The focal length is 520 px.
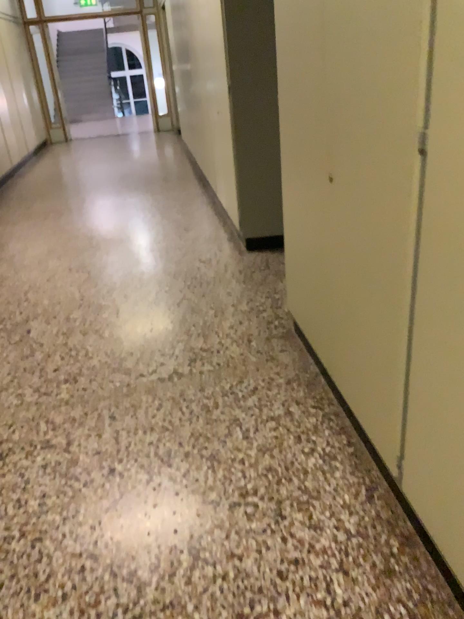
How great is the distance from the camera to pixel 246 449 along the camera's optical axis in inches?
78.1

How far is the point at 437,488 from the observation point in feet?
4.28

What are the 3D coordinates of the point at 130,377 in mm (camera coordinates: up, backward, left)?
(-363, -2533, 490)

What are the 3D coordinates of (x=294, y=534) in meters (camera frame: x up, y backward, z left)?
(-0.72, -1.62, -0.20)

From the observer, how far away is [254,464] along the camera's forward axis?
1.91 meters

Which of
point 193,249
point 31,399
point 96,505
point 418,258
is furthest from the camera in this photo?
point 193,249

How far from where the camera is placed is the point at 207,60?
4.36 metres

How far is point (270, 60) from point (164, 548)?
284 centimetres

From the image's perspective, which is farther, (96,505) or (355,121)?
(96,505)

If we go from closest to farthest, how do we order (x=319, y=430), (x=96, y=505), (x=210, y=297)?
1. (x=96, y=505)
2. (x=319, y=430)
3. (x=210, y=297)

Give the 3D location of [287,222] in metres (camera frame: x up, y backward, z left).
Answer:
(0.34, -2.20, -0.24)

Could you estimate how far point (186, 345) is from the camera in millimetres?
2760

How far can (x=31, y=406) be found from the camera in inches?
94.2

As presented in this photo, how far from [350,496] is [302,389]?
63 cm

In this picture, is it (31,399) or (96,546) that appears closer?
(96,546)

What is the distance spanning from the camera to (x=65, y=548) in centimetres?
166

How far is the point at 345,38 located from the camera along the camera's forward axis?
4.84ft

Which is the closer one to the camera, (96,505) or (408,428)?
(408,428)

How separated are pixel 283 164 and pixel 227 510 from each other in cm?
133

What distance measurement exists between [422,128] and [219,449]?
137 cm

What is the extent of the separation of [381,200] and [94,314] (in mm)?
2240

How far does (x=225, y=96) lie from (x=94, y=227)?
1911 millimetres

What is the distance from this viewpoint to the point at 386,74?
4.08 feet
